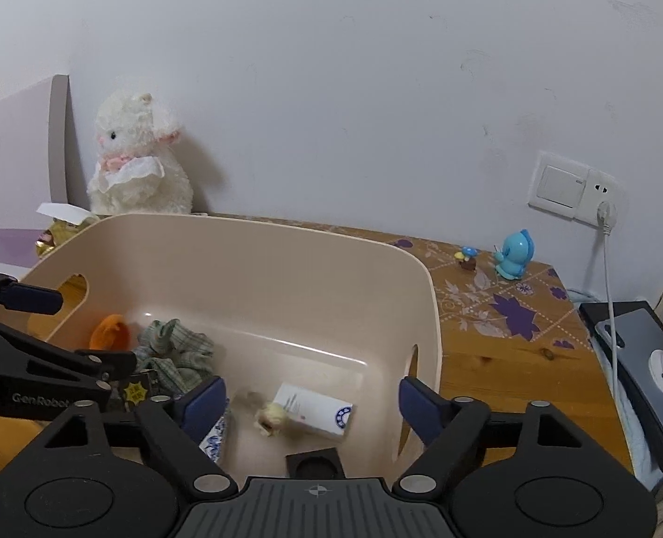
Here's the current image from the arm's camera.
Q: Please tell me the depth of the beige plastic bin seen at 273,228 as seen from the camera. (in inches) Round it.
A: The beige plastic bin seen at 273,228 lies at roughly 10 inches from the camera.
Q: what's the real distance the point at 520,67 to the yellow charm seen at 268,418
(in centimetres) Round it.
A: The 3D distance between the point at 520,67 and the yellow charm seen at 268,418 comes to 49 centimetres.
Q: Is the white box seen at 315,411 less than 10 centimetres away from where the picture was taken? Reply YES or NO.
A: NO
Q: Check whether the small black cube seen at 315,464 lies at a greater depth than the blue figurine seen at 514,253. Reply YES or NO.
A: NO
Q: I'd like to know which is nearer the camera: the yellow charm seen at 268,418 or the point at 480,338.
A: For the yellow charm seen at 268,418 versus the point at 480,338, closer to the camera is the yellow charm seen at 268,418.
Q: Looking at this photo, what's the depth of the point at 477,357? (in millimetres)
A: The distance from the camera to the point at 477,357 is 320 millimetres.
